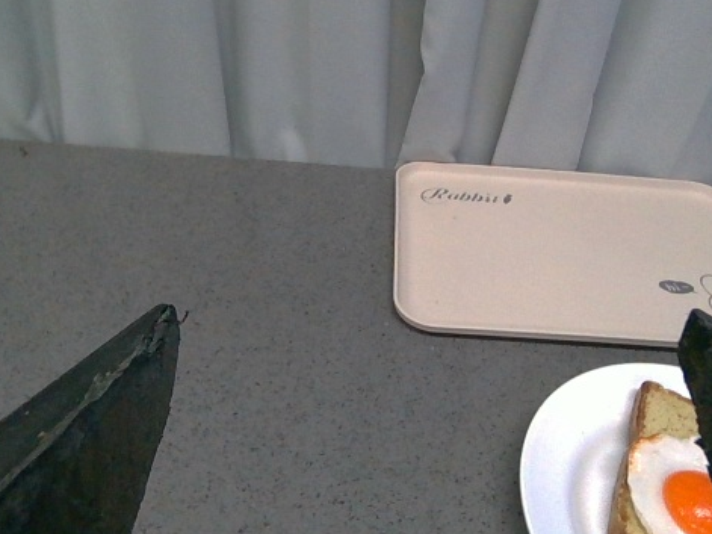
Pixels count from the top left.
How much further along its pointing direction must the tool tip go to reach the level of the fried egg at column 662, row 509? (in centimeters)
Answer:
~13.2 cm
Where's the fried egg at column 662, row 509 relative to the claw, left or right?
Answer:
right
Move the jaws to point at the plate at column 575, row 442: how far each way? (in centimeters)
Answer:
right: 12.4 cm, down: 25.0 cm
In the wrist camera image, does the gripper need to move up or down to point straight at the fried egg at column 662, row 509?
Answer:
down
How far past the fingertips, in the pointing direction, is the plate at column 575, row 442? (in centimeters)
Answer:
~18.4 cm
